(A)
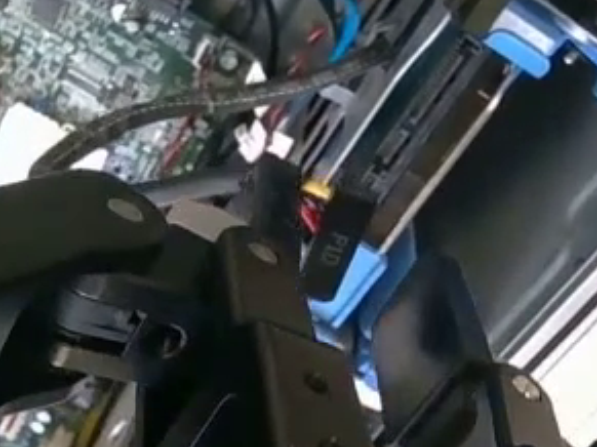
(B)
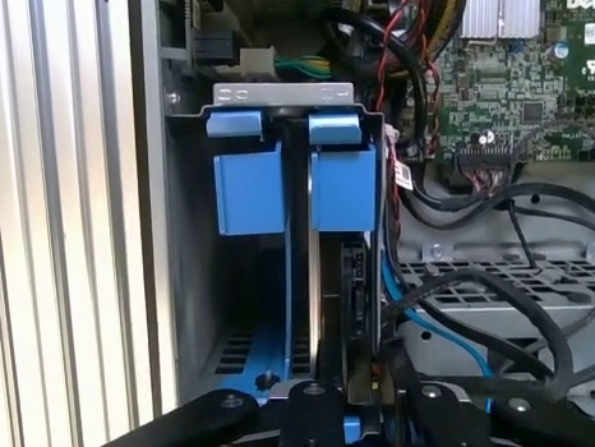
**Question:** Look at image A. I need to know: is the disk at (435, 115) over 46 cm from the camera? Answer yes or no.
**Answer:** no

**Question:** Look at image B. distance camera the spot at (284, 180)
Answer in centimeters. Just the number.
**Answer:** 16.8

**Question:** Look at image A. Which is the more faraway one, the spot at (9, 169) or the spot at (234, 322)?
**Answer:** spot at (9, 169)

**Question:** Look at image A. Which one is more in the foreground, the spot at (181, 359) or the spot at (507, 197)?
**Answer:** spot at (181, 359)

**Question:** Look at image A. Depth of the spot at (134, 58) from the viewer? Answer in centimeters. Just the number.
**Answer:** 34.1

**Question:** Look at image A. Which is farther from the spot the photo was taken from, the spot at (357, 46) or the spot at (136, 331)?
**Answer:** spot at (357, 46)

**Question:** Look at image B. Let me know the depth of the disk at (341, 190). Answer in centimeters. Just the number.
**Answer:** 16.3

